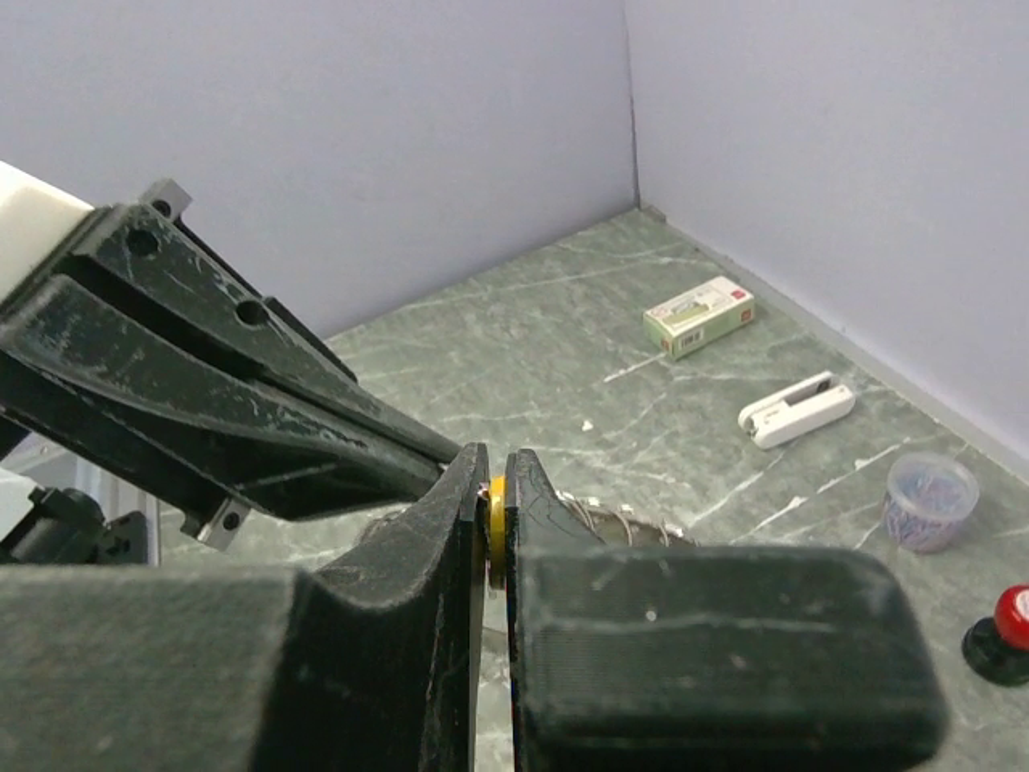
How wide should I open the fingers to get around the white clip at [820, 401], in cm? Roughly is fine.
4
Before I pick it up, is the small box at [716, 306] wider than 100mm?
no
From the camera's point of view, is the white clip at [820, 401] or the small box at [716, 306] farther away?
small box
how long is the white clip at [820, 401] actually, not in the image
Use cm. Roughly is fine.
10
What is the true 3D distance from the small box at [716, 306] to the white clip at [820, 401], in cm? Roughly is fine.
16
